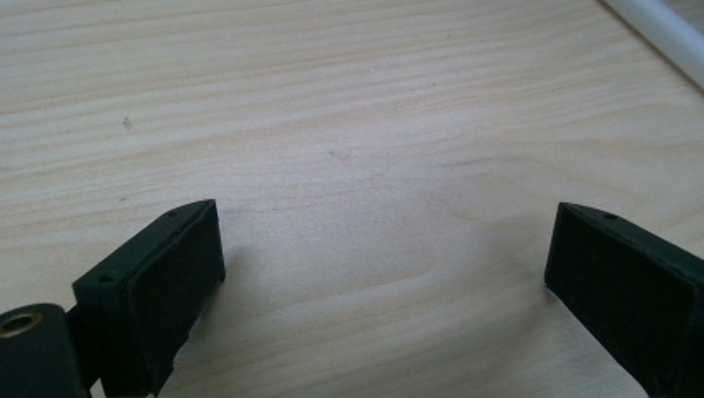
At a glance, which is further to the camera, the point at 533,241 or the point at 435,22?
the point at 435,22

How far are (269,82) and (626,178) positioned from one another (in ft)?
0.46

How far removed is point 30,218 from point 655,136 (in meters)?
0.23

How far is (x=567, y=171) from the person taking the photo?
5.22 inches

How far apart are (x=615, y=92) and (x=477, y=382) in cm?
13.2

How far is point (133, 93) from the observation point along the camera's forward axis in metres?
0.14

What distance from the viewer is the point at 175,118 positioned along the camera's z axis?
13.2cm

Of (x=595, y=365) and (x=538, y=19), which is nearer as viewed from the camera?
(x=595, y=365)

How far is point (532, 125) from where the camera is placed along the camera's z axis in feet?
0.46

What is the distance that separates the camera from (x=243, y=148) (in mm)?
129

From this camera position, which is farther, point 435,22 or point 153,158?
point 435,22

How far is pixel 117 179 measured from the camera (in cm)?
12.1

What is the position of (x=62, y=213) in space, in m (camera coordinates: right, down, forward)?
(-0.093, 0.005, 0.115)

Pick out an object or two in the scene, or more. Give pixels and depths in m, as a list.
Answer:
- rod (661,38): 0.155 m

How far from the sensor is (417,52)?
0.15 metres

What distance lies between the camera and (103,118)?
131 mm

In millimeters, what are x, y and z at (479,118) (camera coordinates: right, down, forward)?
(50, -31, 140)

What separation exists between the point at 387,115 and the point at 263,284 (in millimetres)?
77
